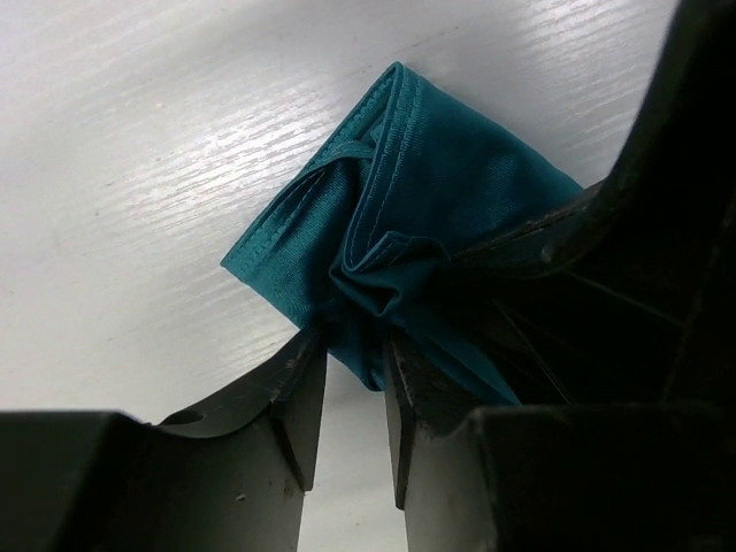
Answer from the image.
| the cloth at (418,178) z-depth | 0.126 m |
| lateral move to align with the cloth at (418,178) | right: 0.019 m |
